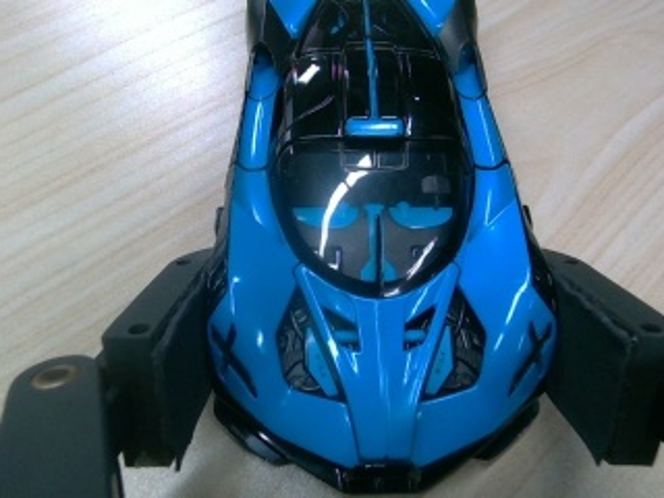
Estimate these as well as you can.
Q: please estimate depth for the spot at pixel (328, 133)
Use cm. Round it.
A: 9 centimetres
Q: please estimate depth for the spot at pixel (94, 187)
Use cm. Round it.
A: 13 centimetres
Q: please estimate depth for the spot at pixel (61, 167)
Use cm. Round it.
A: 13 centimetres
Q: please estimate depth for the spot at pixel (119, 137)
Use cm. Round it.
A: 14 centimetres
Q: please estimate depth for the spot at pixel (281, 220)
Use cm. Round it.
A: 8 centimetres
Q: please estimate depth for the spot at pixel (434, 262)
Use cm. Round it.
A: 8 centimetres
